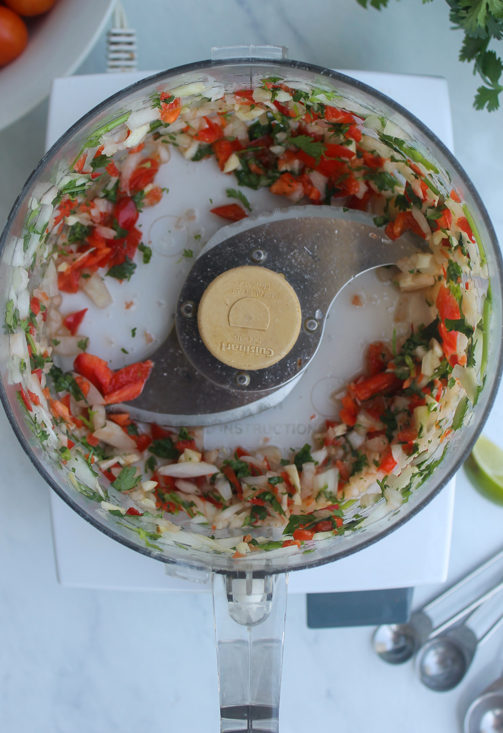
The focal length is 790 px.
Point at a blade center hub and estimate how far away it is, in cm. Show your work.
Pixel: (249, 317)
Edges: (226, 364), (272, 270)
Size in the image = sqrt((272 - 226)^2 + (364 - 270)^2) = 105 px
Actual size ≈ 4.1 cm
Depth = focal length * actual size / size in the image = 790 * 4.1 / 105 = 30.8 cm
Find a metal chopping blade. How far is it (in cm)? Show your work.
Pixel: (314, 285)
Edges: (149, 421), (362, 212)
Size in the image = sqrt((362 - 149)^2 + (421 - 212)^2) = 298 px
Actual size ≈ 12.1 cm
Depth = focal length * actual size / size in the image = 790 * 12.1 / 298 = 32.1 cm
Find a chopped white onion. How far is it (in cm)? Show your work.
Pixel: (187, 470)
Edges: (157, 471), (218, 469)
Size in the image = sqrt((218 - 157)^2 + (471 - 469)^2) = 61 px
Actual size ≈ 2.5 cm
Depth = focal length * actual size / size in the image = 790 * 2.5 / 61 = 32.4 cm
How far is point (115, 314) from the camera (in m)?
0.328
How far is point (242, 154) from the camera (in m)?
0.323
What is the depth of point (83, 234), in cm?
32.3
